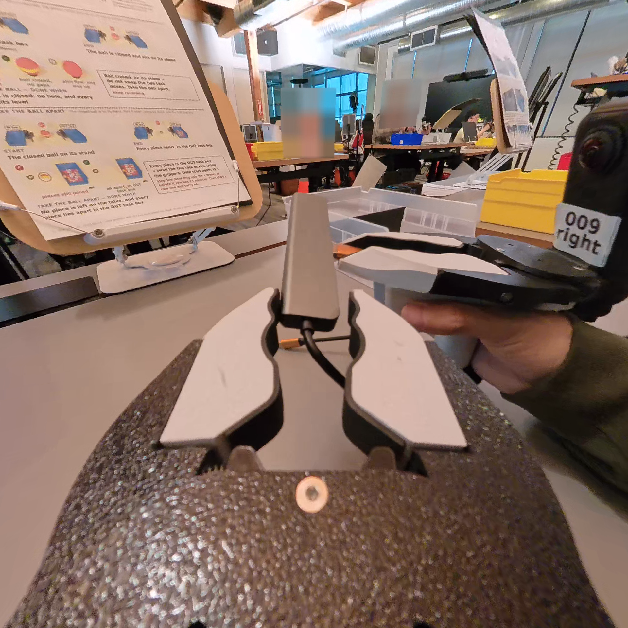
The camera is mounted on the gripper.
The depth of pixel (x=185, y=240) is 63.2 inches.
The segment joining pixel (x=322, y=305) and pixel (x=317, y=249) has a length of 1.8 inches.
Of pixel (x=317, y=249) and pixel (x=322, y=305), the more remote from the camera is pixel (x=317, y=249).
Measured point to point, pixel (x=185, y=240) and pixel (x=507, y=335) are 69.4 inches apart.
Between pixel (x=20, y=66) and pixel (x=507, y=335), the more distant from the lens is pixel (x=20, y=66).
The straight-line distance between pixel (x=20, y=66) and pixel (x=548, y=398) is 24.3 inches.
